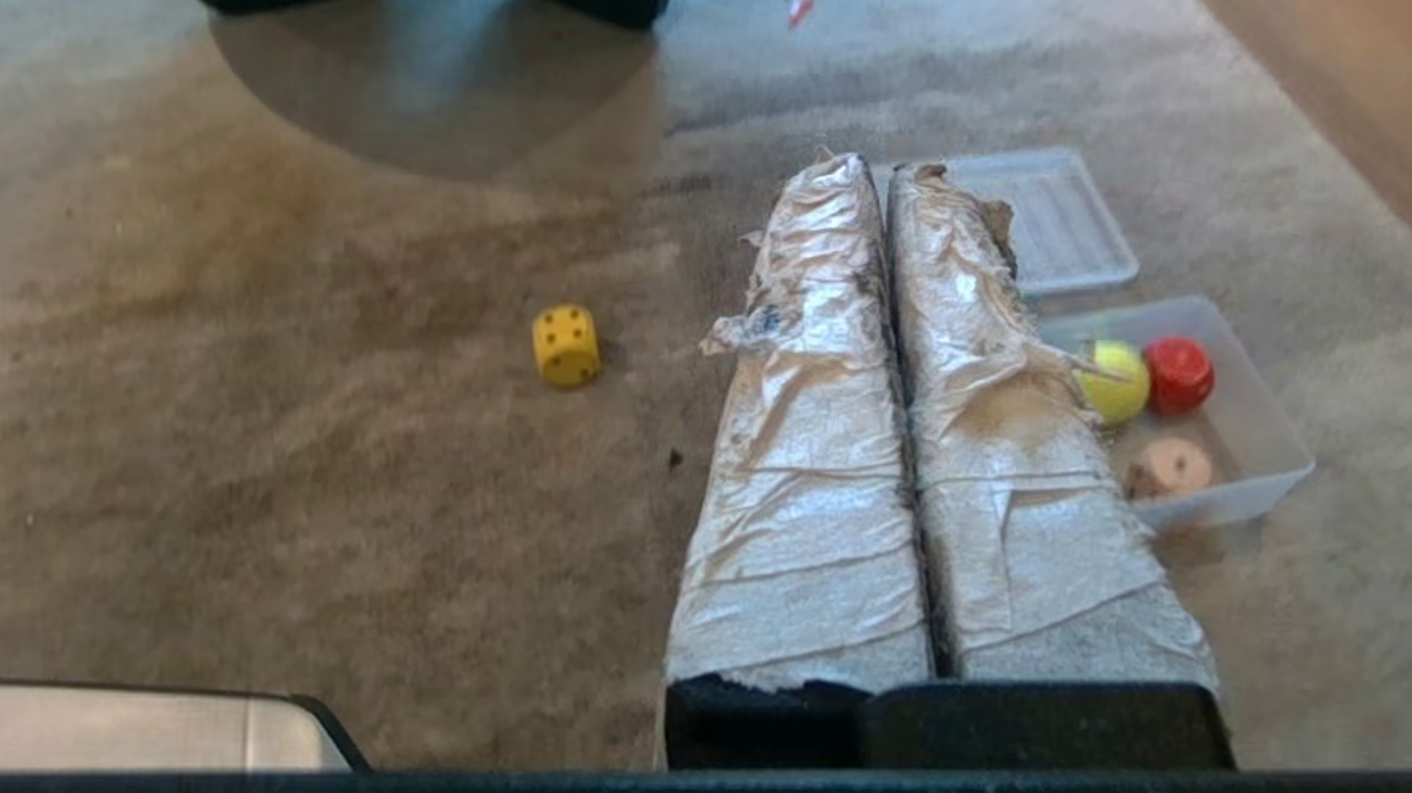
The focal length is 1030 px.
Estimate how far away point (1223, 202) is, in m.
1.073
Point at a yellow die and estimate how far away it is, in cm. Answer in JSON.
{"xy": [565, 328], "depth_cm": 86.6}
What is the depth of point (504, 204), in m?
1.035
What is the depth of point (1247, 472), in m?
0.846
